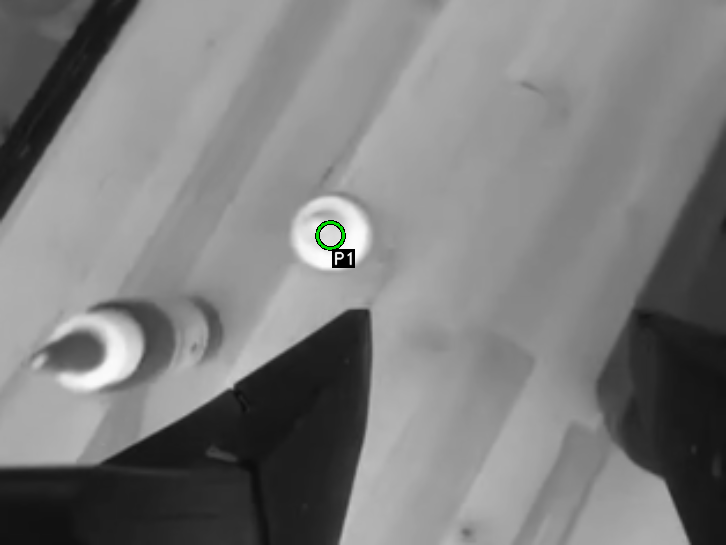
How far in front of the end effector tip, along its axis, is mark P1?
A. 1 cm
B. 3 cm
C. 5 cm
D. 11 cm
D
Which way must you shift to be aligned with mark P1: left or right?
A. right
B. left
B
